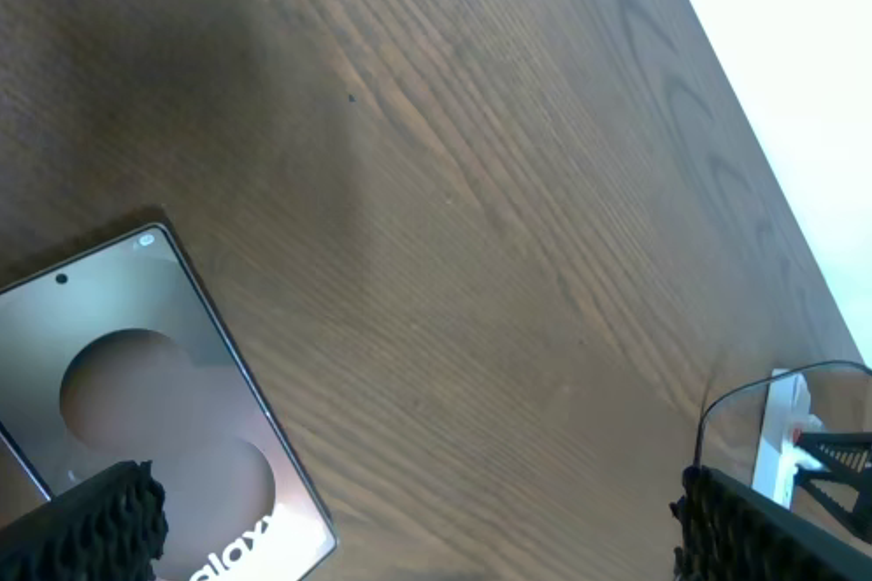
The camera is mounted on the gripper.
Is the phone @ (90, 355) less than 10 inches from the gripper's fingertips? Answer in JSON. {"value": true}
